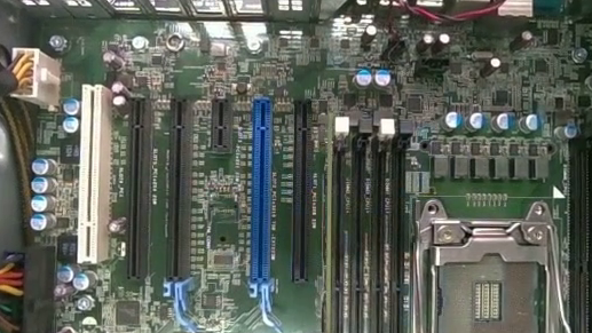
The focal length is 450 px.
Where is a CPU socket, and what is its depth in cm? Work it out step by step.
Position in the image: (488, 318)
Opposite edges: (411, 298), (562, 302)
Apparent size = √((562 − 411)² + (302 − 298)²) = 151 px
Actual size ≈ 7.9 cm
Depth = focal length × actual size / apparent size = 450 × 7.9 / 151 = 23.5 cm
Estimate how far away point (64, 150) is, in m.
0.226
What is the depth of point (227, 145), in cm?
22.9
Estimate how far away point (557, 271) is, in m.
0.231
